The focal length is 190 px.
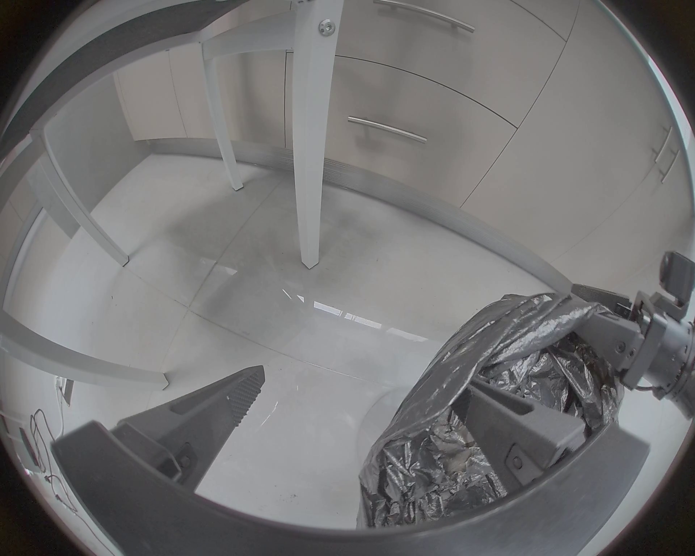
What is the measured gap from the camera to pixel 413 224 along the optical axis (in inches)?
19.70

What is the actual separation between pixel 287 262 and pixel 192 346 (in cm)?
24.4

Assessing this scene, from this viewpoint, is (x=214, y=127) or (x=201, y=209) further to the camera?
(x=201, y=209)

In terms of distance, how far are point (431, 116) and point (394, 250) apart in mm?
296

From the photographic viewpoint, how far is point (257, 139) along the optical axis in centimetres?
38.1

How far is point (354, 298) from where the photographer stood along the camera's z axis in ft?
1.196

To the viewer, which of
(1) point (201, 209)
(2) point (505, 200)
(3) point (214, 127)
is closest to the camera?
(3) point (214, 127)

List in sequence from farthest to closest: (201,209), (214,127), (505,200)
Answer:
(201,209), (505,200), (214,127)

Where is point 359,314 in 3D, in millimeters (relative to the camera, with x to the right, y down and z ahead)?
(23, 71, 351)

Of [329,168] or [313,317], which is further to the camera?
[329,168]

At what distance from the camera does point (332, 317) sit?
0.339 m

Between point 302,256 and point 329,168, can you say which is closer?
point 302,256

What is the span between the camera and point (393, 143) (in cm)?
32.7

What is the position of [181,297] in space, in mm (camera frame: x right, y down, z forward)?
(-331, 41, 297)

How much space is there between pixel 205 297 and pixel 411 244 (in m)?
0.480

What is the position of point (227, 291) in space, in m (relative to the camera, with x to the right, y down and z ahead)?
(-0.231, 0.027, 0.324)

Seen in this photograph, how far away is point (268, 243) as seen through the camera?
0.389 m

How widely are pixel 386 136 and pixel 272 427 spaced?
56.1 centimetres

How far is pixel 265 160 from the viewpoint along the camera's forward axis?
498 millimetres

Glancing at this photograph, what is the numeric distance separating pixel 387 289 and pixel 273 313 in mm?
230

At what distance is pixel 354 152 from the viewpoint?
369 millimetres

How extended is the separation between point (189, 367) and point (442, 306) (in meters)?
0.517

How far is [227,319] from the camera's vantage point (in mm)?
300
